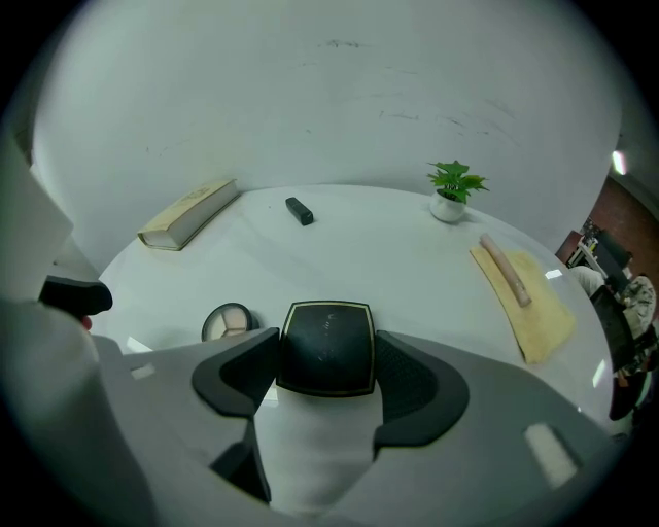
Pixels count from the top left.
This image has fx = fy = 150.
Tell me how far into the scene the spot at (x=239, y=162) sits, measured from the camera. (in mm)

313

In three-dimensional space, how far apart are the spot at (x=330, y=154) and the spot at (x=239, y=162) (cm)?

22

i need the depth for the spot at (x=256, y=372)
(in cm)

6

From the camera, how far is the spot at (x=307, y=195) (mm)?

321

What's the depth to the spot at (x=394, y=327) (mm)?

123

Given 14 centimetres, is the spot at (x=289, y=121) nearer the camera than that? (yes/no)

No.

